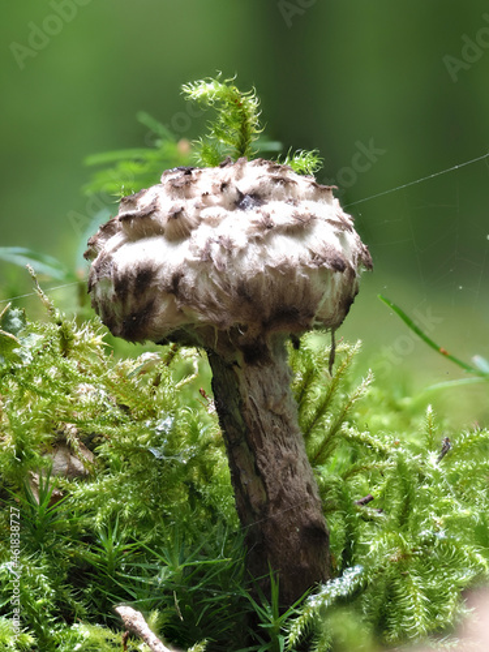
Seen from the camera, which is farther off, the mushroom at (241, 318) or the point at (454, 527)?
the point at (454, 527)
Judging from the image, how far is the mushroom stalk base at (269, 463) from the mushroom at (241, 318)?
0.042m
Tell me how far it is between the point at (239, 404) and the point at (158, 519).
0.050m
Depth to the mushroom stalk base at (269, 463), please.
0.220m
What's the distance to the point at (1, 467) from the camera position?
0.246m
